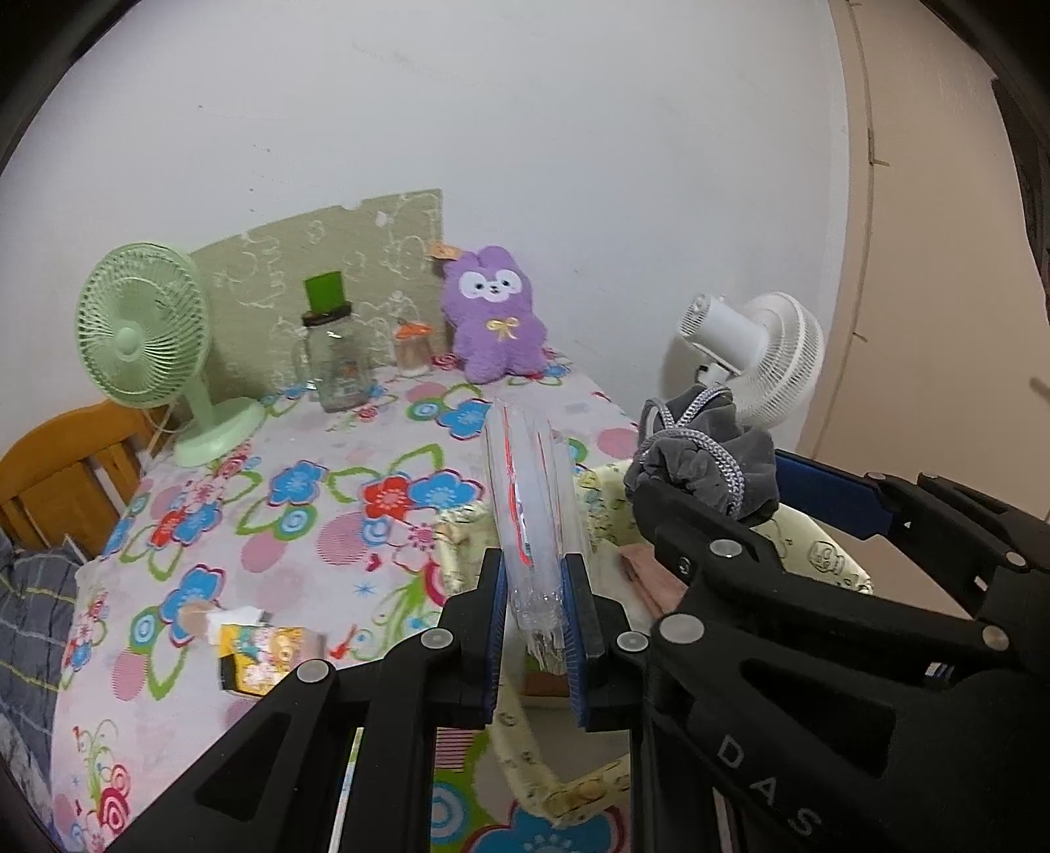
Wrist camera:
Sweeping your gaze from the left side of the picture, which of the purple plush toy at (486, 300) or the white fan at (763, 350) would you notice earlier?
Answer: the purple plush toy
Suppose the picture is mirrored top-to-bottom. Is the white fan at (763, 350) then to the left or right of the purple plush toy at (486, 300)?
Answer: right
